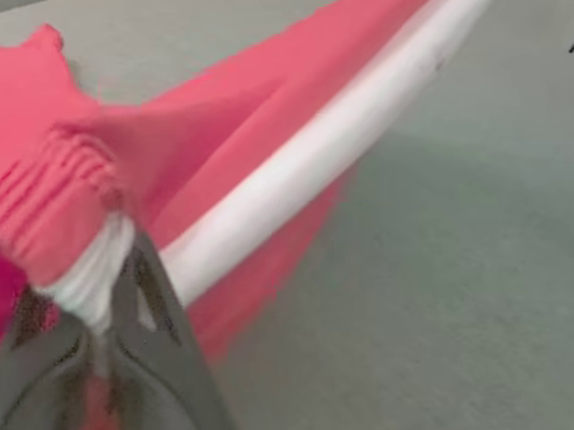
(1) Where along the depth axis is the spot at pixel (540, 63), counting from the camera (cm)?
Solution: 57.0 centimetres
(2) Taking depth into account, what's the distance between the spot at pixel (189, 415) and the spot at pixel (449, 360) (cm)?
Solution: 22.6 centimetres
(3) What's the distance to the spot at pixel (57, 50) from the camera position (cm)?
Solution: 36.6 centimetres
